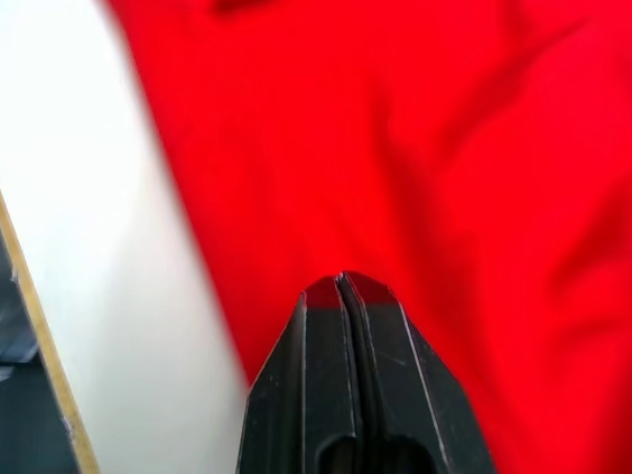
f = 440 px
From the camera's point of view, which is nearer: point x=530, y=70 or point x=443, y=154?
=> Point x=443, y=154
If you measured straight from point x=35, y=317 to point x=315, y=205 with a ruler, what would you get?
=> 0.084m
Checking: how far is point x=108, y=59 from my camera right now?
=> 0.160m
Point x=434, y=373 — depth?
=> 0.064m
